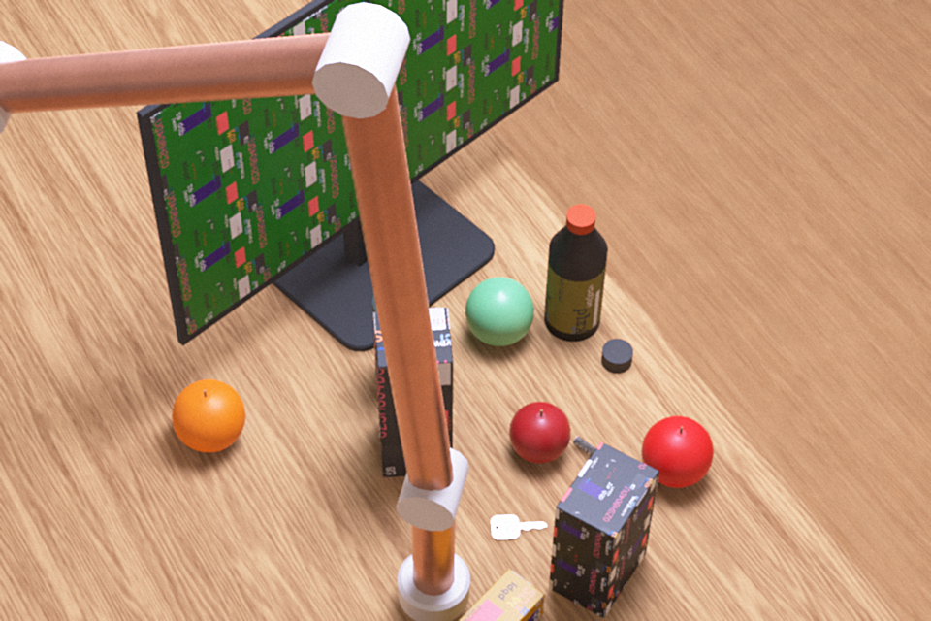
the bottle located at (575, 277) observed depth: 6.5 feet.
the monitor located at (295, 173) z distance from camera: 6.3 feet.
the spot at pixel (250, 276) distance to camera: 6.4 feet.
